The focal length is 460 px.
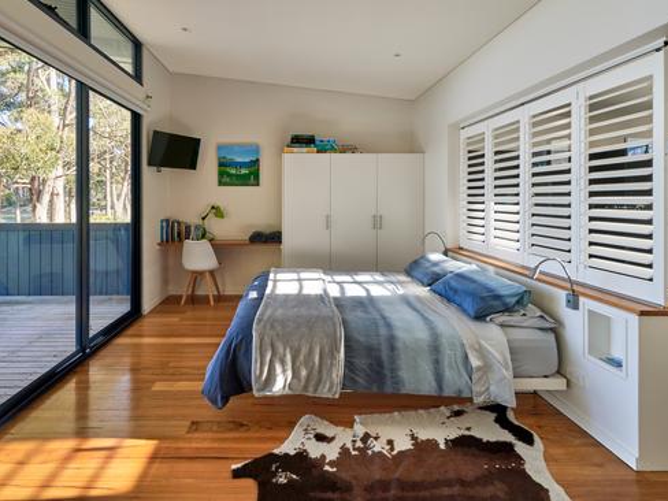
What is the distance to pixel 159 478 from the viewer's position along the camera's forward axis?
201 centimetres

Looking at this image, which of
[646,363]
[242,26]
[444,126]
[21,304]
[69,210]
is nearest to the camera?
[646,363]

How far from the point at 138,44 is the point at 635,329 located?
4803 mm

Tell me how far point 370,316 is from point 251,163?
3594 mm

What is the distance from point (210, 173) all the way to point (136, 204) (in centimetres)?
130

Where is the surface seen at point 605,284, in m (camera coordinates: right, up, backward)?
(1.49, -0.19, -2.71)

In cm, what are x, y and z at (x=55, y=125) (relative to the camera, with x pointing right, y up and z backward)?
(-200, 90, -314)

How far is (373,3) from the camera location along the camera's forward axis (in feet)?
11.0

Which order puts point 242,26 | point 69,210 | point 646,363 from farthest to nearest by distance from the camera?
point 242,26 > point 69,210 > point 646,363

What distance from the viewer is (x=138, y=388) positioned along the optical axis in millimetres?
2985

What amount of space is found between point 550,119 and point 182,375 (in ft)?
10.2

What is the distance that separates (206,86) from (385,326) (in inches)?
173

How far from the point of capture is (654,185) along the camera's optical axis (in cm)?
238

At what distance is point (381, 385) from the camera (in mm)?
2534

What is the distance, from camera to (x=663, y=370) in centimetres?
228

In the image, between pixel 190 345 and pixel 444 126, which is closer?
pixel 190 345

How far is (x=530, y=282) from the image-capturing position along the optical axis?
3.28m

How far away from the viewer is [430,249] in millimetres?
5487

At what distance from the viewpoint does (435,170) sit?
17.3ft

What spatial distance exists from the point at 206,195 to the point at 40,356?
3.22 meters

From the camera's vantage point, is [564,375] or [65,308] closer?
[564,375]

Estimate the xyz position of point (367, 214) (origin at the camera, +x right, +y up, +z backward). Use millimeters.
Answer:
(388, 436, -5615)
